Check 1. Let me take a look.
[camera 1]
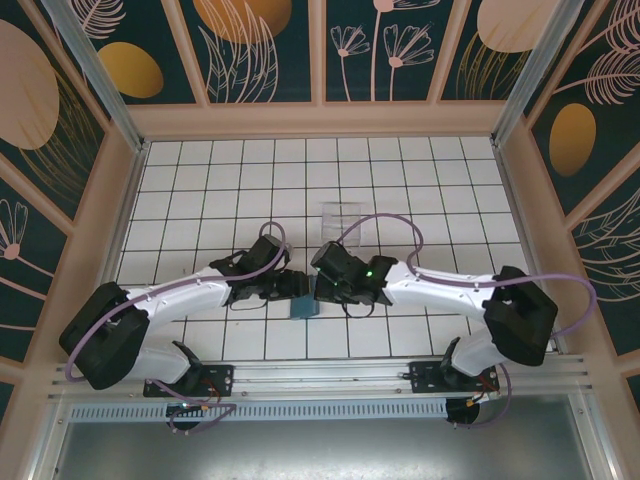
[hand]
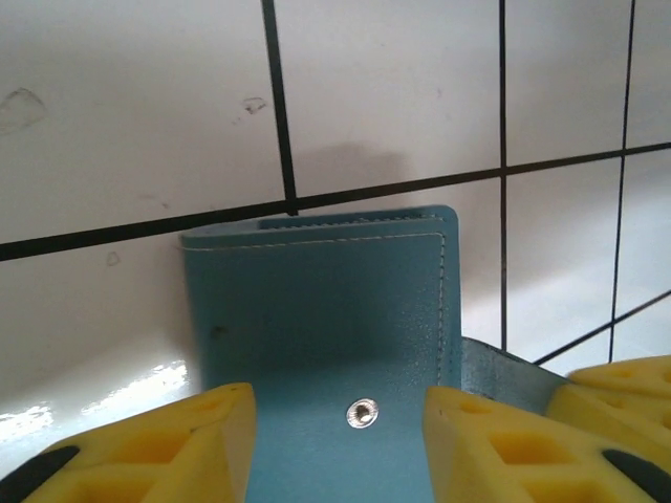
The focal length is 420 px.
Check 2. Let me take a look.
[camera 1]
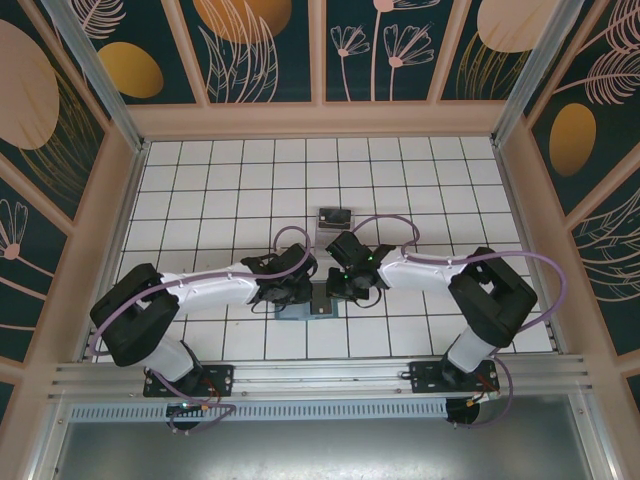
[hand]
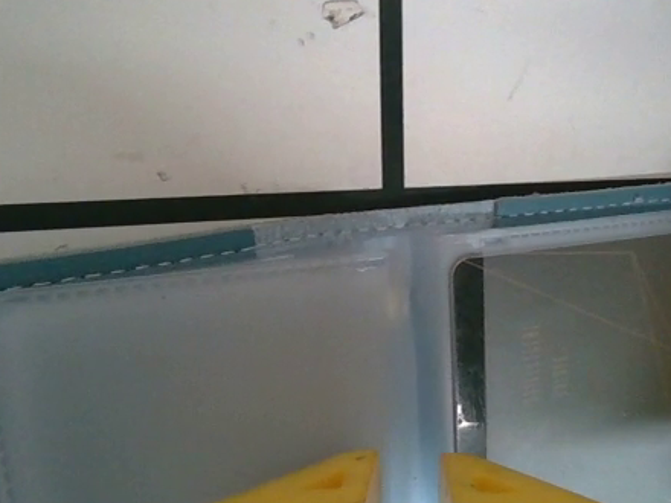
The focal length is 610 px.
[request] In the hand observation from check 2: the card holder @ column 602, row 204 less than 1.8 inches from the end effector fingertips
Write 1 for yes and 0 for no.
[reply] 0
